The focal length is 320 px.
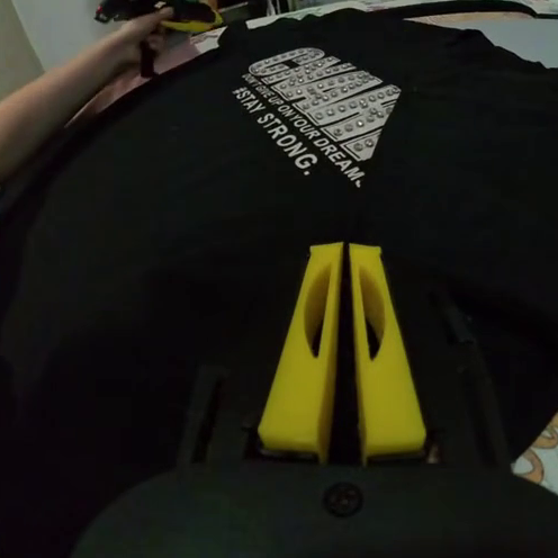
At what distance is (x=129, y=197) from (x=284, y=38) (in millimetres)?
441

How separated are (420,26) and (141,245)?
62.4cm

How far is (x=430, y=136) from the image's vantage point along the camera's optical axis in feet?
0.858

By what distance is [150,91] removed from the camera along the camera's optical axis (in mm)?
478

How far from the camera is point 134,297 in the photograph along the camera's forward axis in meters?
0.248

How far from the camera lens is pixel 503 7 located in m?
0.535

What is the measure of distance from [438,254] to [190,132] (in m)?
0.324

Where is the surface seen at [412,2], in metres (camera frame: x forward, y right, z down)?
(0.680, 0.361, -0.848)

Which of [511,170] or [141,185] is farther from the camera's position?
[141,185]

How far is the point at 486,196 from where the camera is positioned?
0.679 ft

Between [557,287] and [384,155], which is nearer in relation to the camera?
[557,287]

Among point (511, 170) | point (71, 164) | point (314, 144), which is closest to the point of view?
point (511, 170)

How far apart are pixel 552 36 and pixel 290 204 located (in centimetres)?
79.2

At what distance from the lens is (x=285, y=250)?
23.6 cm

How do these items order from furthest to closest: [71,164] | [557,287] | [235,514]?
[71,164] → [557,287] → [235,514]

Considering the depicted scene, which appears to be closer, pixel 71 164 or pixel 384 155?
pixel 384 155

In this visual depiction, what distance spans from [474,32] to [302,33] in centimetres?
33.9

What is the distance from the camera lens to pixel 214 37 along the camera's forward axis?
73.1 cm

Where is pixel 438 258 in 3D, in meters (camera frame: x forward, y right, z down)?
(0.194, 0.106, -0.013)

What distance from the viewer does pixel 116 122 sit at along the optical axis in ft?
1.451

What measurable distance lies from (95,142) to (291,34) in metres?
0.414

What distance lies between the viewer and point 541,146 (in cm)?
22.1

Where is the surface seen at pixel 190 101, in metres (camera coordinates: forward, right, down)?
(0.417, -0.139, -0.251)
